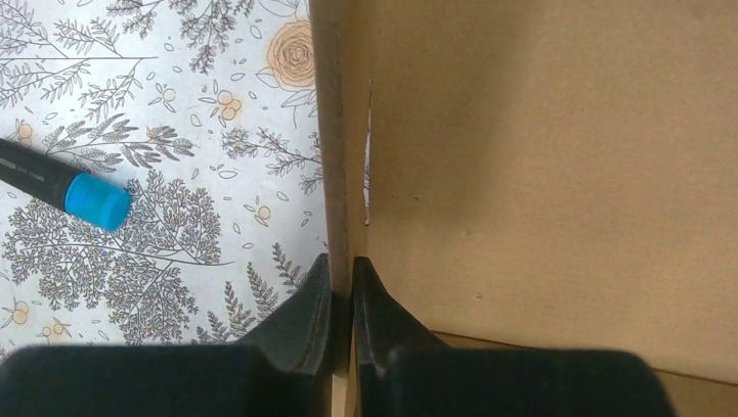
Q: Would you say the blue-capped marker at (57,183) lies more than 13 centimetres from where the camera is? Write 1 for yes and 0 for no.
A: 1
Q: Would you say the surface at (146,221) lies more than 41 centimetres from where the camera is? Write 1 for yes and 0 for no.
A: 0
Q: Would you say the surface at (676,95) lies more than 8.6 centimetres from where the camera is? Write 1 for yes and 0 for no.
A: 1
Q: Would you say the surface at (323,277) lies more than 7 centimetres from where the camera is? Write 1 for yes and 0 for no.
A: 1
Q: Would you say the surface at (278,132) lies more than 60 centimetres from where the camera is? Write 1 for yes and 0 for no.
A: 0
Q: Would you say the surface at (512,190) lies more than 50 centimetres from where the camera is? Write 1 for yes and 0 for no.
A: 0
